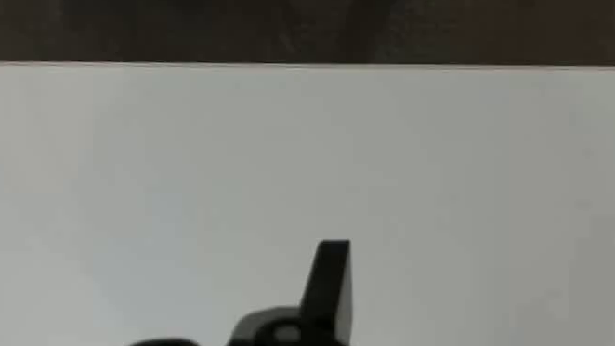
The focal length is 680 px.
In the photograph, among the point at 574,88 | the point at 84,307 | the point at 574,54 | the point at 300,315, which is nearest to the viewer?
the point at 300,315

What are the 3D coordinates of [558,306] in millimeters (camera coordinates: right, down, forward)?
(178, 95, 461)

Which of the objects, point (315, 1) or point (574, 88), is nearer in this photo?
point (574, 88)

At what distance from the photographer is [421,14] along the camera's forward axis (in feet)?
4.053

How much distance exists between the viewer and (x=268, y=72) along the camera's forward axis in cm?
44.1

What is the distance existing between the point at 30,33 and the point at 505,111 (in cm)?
103.6

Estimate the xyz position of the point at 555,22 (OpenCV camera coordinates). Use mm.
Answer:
(462, -282, 1230)

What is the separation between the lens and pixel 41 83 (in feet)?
1.456

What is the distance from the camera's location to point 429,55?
4.087 feet

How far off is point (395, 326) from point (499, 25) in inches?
35.71

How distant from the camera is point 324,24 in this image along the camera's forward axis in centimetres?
124.3

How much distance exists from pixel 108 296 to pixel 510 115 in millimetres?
288

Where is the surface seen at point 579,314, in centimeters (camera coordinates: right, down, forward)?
(19.3, 10.1, 46.2)

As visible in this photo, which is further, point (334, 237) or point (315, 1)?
point (315, 1)

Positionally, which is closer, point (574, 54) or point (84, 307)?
point (84, 307)

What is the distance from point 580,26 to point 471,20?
0.685 ft

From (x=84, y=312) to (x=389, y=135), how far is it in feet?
0.752

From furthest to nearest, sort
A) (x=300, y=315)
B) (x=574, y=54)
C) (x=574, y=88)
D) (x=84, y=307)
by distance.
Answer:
(x=574, y=54), (x=84, y=307), (x=574, y=88), (x=300, y=315)

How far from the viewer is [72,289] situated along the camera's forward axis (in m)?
0.465

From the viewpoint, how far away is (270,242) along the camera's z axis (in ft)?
1.501

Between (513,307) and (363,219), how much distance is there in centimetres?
12.4

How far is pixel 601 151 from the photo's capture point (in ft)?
1.453

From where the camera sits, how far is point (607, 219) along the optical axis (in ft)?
1.477
